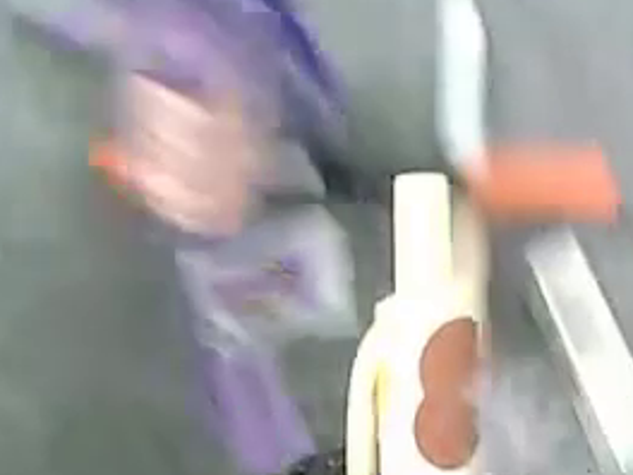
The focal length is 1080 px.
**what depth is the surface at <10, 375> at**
0.293 meters.

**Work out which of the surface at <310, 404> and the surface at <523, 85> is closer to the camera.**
The surface at <310, 404>.

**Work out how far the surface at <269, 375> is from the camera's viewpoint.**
0.294 meters.

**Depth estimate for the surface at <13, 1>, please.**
0.350 meters.

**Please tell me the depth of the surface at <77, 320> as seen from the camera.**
0.301 meters.

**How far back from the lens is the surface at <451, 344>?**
0.119 meters.

